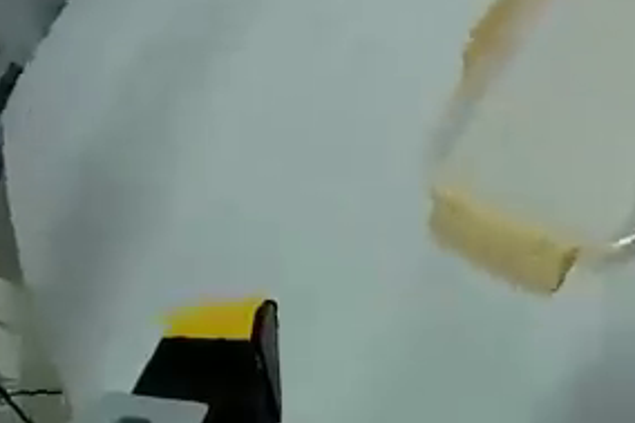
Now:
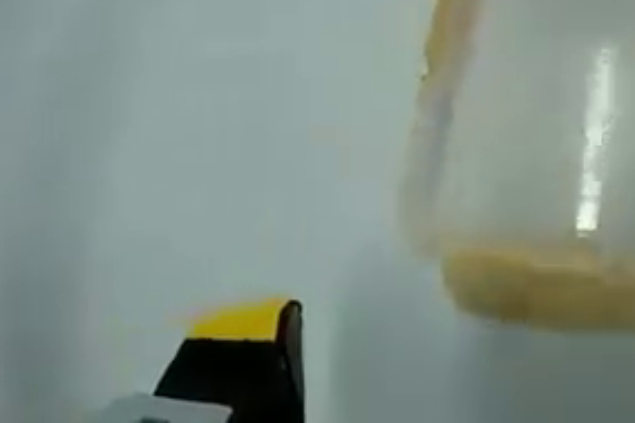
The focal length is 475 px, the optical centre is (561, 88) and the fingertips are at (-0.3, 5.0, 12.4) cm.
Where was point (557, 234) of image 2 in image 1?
[519, 205]
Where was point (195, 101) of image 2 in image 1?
[301, 49]
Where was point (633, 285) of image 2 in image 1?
[558, 253]
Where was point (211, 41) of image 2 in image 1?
[327, 8]
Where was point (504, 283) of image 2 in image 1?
[471, 229]
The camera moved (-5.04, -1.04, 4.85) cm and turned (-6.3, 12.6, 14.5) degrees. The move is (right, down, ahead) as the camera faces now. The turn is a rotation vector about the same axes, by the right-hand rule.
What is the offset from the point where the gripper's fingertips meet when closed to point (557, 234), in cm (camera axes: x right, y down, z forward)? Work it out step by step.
Same point in image 1: (519, 205)
Lens distortion: small
Corrected for the turn = (519, 205) rotated by (6.3, -12.6, -14.5) degrees = (438, 175)
Shift in x = 438 - 557 = -119 px
Pixels from centre = 438 - 561 = -123 px
Depth = (focal length · move right - pixels from centre · move ahead) / shift = (475 · (-5.04) - (-123) · 4.85) / (-119) = (-2394 - (-596.55)) / (-119) = -1797.45 / (-119) = 15.1 cm
Right of the camera ≈ -0.1 cm
Down from the camera ≈ 4.8 cm
Offset = (right, down, depth) - fingertips = (-0.1, 4.8, 15.1) - (-0.3, 5.0, 12.4) = (0.2, -0.2, 2.7) cm
Would the fingertips close on that exact spot? no
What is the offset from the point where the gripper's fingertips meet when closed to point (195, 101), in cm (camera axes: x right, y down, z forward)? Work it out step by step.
Same point in image 1: (301, 49)
Lens distortion: too large to triangulate
Depth by eye ≈ 18.8 cm
Right of the camera ≈ -18.6 cm
Down from the camera ≈ 0.7 cm
Offset = (right, down, depth) - fingertips = (-18.6, 0.7, 18.8) - (-0.3, 5.0, 12.4) = (-18.3, -4.3, 6.4) cm
Would the fingertips close on that exact spot? no
